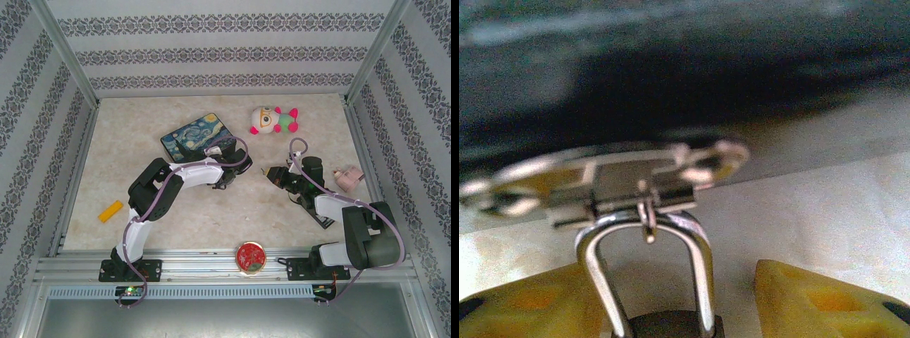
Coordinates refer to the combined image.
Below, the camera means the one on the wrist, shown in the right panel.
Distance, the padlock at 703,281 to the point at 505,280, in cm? ~7.1 centimeters
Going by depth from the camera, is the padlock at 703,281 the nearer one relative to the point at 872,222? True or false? true
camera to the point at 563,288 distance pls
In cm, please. ~7.0 centimeters
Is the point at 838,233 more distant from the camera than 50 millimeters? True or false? true
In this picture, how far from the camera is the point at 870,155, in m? ~0.100 meters
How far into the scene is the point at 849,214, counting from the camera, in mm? ~99 millimeters
